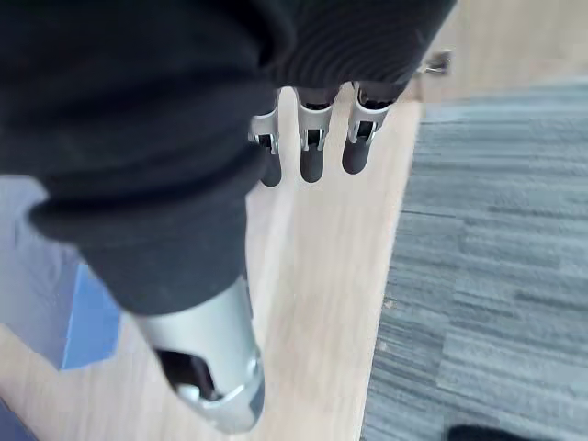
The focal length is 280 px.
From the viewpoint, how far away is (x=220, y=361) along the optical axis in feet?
0.211

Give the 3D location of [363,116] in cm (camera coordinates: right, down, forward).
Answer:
(3.8, -5.6, 13.8)

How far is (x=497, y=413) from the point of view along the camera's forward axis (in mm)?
489

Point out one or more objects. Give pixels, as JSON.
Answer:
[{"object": "blue folder", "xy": [93, 323]}]

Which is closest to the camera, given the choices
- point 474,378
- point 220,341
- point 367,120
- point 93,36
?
point 93,36

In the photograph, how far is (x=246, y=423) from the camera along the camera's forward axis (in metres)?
0.076

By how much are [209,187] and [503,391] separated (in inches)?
25.94

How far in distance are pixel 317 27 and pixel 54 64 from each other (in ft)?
0.145

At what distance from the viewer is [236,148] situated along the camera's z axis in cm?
5.3

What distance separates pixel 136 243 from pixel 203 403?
4.4 cm

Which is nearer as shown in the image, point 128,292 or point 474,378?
point 128,292

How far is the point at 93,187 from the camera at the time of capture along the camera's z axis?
45 millimetres

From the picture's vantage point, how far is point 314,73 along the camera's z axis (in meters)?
0.065

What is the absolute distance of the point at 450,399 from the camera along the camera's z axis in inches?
20.72

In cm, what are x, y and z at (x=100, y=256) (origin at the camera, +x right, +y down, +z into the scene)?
(-3.3, 0.5, 5.0)

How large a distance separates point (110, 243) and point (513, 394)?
0.669 m

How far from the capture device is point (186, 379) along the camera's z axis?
6.3 centimetres

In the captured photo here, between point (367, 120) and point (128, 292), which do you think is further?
point (367, 120)
